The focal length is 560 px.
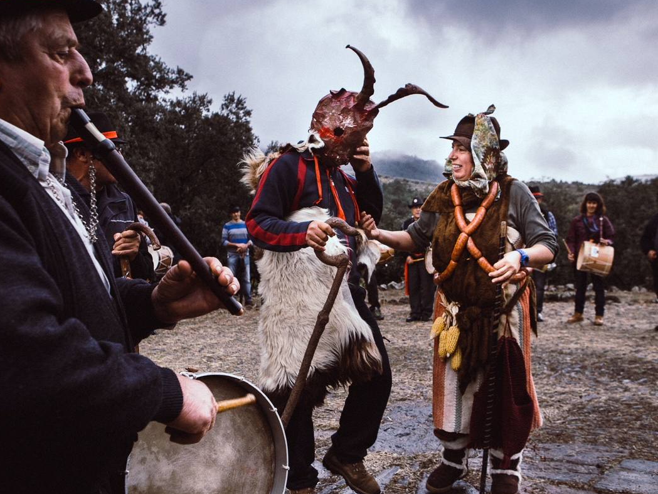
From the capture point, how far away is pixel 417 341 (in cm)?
948

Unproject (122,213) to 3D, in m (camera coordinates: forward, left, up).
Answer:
(3.96, 1.45, 0.24)

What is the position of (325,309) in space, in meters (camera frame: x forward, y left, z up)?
(2.73, 0.02, -0.30)

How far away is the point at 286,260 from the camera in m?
3.22

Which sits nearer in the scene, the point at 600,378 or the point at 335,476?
the point at 335,476

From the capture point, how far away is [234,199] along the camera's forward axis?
19.0m

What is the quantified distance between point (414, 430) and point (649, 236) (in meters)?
7.06

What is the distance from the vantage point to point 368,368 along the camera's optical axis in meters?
3.20

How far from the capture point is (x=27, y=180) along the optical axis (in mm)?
1178

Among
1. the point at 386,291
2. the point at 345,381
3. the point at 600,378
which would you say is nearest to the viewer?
the point at 345,381

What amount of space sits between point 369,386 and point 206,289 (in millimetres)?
1813

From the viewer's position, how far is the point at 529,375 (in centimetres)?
349

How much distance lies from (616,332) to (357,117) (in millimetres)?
8861

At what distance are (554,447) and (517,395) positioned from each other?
1246mm

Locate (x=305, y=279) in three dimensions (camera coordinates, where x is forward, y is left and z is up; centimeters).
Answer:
(318, 13, -18)

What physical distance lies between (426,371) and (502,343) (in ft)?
12.8

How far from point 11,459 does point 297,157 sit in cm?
247

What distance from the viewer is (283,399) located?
3.13m

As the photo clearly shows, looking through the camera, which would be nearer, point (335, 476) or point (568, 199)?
point (335, 476)

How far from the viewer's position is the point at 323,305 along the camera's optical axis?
10.1ft

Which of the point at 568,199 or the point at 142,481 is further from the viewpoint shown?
the point at 568,199

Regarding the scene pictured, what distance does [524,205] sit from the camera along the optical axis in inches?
137

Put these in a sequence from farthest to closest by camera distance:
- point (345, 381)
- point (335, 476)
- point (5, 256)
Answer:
point (335, 476)
point (345, 381)
point (5, 256)
